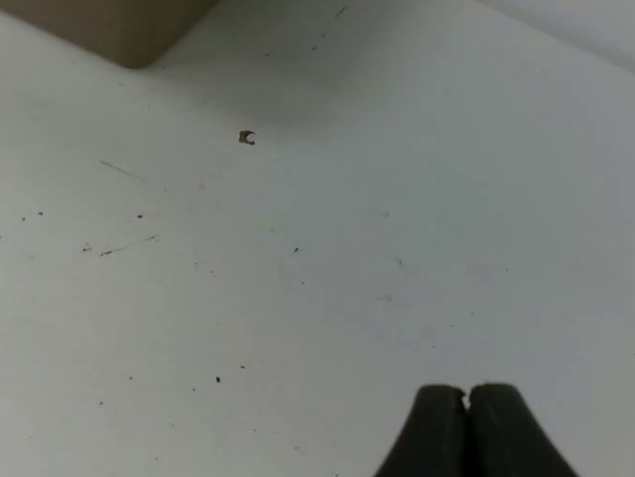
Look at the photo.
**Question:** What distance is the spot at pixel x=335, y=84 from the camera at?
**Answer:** Somewhere near 0.482 m.

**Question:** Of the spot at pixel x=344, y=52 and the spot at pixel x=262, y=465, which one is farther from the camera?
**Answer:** The farther one is the spot at pixel x=344, y=52.

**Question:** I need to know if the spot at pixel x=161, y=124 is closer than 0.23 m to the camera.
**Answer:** no

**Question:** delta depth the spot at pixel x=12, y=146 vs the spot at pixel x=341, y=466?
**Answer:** Roughly 0.069 m farther from the camera.

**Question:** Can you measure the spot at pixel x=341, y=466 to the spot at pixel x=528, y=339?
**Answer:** It's about 0.113 m.

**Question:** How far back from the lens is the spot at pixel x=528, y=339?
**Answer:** It's 0.397 m away.

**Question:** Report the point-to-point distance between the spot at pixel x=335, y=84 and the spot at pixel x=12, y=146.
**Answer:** approx 0.168 m

